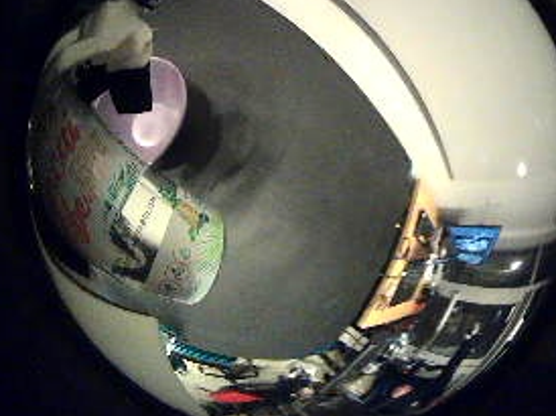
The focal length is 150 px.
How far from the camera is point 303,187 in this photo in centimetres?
31.8

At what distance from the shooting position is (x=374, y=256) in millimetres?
434

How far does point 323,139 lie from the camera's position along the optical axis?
0.316m

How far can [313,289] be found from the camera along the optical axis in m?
0.368

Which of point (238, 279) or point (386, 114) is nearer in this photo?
point (238, 279)

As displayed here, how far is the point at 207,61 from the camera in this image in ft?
0.678

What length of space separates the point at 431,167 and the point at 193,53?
0.976 m

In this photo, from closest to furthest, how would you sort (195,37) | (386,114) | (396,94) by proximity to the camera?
(195,37), (396,94), (386,114)

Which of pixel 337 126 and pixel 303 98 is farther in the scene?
pixel 337 126

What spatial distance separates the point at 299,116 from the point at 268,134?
8.6 centimetres

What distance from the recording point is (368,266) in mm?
430

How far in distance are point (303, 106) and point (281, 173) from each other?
0.165 meters

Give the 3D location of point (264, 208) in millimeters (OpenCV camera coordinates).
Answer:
(-25, 1, 298)

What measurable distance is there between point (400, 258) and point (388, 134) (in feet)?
1.707

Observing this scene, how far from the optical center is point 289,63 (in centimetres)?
25.7

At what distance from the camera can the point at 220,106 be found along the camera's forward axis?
238mm

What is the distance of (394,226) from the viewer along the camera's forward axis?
45.5 centimetres

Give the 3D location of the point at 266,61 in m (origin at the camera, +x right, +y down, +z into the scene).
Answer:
(-0.040, -0.321, 0.242)

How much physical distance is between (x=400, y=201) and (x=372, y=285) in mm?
312

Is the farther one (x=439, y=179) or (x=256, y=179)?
(x=439, y=179)

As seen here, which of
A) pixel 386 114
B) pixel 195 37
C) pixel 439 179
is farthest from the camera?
pixel 439 179

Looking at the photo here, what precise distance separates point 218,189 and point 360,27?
536 mm

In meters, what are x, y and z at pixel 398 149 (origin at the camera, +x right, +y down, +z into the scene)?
(0.448, -0.191, 0.427)
